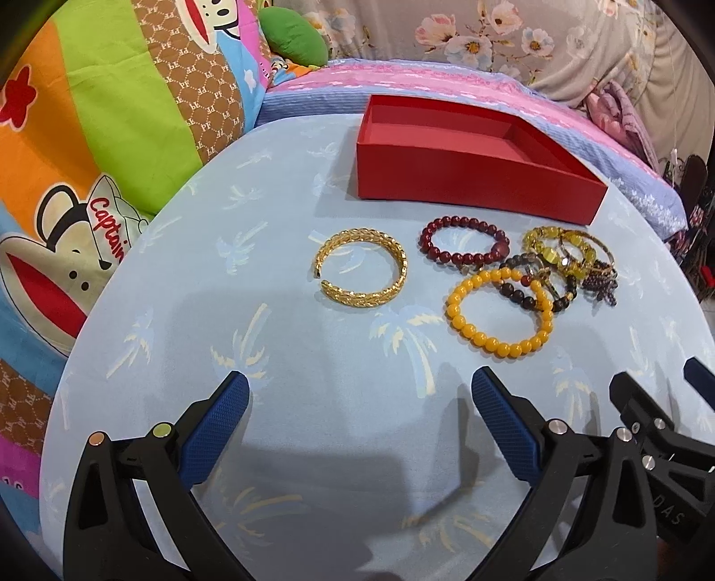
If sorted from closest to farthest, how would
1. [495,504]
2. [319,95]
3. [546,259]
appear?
[495,504]
[546,259]
[319,95]

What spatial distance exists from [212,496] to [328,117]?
0.51m

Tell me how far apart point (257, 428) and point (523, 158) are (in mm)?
419

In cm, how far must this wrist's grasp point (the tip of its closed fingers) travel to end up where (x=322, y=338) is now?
2.2

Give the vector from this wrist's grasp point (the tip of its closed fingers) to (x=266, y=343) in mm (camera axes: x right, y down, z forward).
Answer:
(-48, -7, 7)

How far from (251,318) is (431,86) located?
674 millimetres

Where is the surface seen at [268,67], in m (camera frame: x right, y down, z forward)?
(-0.214, -0.535, 0.475)

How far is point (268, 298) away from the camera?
0.16 m

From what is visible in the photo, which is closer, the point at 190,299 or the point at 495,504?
the point at 495,504

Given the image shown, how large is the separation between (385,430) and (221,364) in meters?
0.09

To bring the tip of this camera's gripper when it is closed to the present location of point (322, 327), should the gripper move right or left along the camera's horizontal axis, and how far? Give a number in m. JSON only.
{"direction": "left", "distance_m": 0.018}

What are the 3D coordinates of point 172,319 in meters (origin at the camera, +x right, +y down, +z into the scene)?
(-0.118, 0.019, 0.146)

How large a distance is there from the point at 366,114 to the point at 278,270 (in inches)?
7.97

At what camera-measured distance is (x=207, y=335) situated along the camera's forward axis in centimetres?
13.9

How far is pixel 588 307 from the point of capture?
145 mm

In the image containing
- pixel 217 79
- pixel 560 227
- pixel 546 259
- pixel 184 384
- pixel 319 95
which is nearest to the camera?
pixel 184 384

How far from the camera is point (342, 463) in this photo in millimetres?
100

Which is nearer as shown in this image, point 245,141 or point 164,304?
point 164,304

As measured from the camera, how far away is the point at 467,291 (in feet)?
0.50

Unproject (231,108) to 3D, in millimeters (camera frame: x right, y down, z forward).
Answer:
(-200, -286, 331)

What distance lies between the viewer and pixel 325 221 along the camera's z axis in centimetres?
20.2

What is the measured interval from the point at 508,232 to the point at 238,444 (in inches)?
9.06

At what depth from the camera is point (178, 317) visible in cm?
14.7

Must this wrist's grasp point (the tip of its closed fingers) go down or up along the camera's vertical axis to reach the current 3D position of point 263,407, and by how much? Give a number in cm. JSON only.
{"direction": "down", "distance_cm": 2.0}

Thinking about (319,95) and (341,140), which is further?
(319,95)

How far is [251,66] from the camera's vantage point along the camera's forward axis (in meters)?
0.38

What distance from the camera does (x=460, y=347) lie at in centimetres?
13.4
